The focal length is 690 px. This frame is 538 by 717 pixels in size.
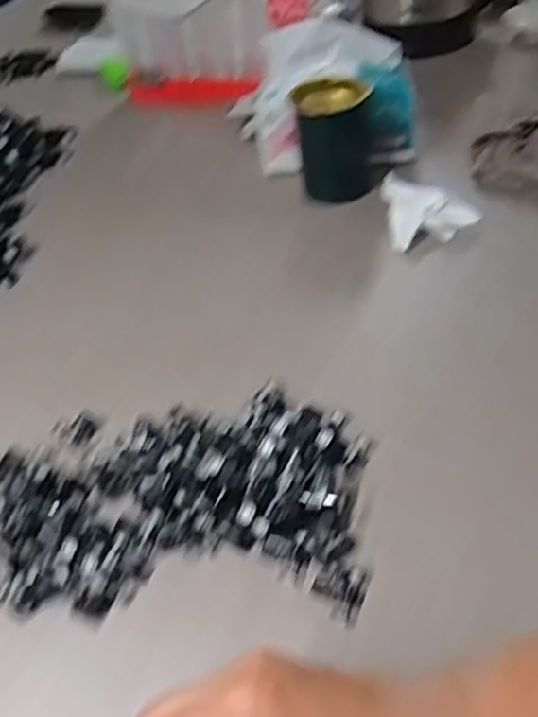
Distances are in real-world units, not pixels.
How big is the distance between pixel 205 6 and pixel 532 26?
0.445 metres

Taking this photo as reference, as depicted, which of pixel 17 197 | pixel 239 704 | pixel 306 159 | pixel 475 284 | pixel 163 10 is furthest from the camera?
pixel 163 10

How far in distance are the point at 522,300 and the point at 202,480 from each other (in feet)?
1.188

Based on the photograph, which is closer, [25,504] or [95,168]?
[25,504]

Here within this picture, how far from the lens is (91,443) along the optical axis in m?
0.498

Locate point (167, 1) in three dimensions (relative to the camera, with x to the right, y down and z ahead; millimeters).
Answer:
(-123, -439, 867)

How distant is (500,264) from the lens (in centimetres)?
62.7

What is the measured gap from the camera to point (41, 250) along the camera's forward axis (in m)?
0.690

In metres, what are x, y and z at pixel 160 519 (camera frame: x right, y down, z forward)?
(-0.068, 0.101, 0.435)

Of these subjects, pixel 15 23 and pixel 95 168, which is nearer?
pixel 95 168

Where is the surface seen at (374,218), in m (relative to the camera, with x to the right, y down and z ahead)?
(0.099, -0.129, 0.642)

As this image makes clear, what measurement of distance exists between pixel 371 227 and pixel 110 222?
10.68 inches

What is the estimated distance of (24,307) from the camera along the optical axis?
64.9 centimetres

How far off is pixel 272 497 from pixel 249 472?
2.4 cm

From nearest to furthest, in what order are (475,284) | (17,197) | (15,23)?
1. (475,284)
2. (17,197)
3. (15,23)

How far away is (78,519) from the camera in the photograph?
44.8cm

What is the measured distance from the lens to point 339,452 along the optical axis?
45.7 centimetres

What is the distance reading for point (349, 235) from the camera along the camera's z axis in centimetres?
64.8

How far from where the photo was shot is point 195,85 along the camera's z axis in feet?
2.990

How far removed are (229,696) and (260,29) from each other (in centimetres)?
80.1

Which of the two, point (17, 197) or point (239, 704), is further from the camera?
point (17, 197)

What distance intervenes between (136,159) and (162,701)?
2.115ft

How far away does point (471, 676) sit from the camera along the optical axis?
261 millimetres
